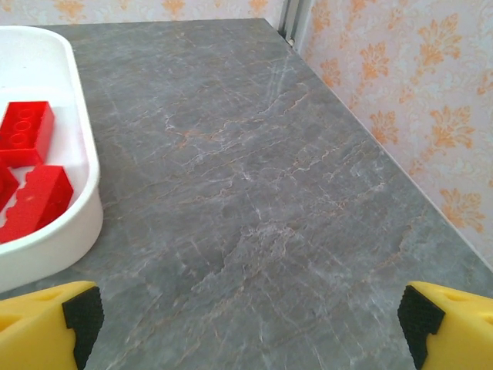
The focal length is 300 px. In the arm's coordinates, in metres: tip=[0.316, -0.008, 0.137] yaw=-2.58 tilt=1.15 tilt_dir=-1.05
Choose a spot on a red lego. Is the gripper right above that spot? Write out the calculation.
Red lego: pixel (26, 129)
Where the gripper would land: (229, 364)
Gap right in the picture ≈ -0.182 m
Gap up in the picture ≈ 0.164 m
Picture right, in the arm's axes = (cos(yaw), sin(yaw)) = (cos(-2.58), sin(-2.58)) = (-0.846, -0.533)
Picture up, in the arm's axes = (-sin(yaw), cos(yaw)) = (0.533, -0.846)
Move = gap right × picture right + gap up × picture up = -0.182 × (-0.846, -0.533) + 0.164 × (0.533, -0.846) = (0.241, -0.042) m
Target = tip + move = (0.316, -0.008) + (0.241, -0.042) = (0.557, -0.050) m
Distance to move = √(0.241² + (-0.042)²) = 0.245 m
Lined up (within 0.02 m)? 0.245 ≥ 0.02, so no
